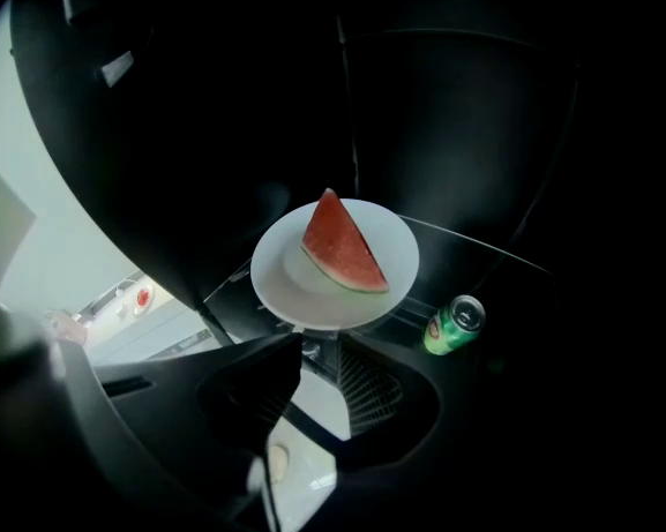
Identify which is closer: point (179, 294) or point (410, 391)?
point (410, 391)

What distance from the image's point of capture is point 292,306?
12.9cm

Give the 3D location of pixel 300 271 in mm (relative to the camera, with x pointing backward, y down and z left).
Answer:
(-152, 5, 28)

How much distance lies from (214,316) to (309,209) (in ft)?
0.515

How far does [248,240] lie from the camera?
16.1cm

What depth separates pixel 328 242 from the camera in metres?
0.120

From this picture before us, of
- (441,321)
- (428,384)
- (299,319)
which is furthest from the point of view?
(441,321)

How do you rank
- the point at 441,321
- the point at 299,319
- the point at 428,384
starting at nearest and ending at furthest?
the point at 428,384, the point at 299,319, the point at 441,321

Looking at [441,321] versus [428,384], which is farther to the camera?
[441,321]

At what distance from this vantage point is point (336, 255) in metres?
0.120

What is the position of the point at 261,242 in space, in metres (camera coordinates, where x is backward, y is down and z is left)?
(-0.161, -0.022, 0.070)

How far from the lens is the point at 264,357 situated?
66 mm

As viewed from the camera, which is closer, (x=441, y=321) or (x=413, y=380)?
(x=413, y=380)

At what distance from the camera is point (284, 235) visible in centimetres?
16.9

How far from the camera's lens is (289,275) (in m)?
0.151

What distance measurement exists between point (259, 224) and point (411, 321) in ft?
0.996

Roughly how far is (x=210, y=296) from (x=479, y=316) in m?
0.323

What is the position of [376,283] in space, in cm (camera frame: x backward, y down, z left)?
(-10.9, 1.1, -2.8)

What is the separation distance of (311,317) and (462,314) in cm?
21.0

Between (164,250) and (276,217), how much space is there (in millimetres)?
110

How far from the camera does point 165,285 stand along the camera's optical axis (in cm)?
11.4

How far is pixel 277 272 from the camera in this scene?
150mm

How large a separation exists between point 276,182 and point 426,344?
32.8 cm
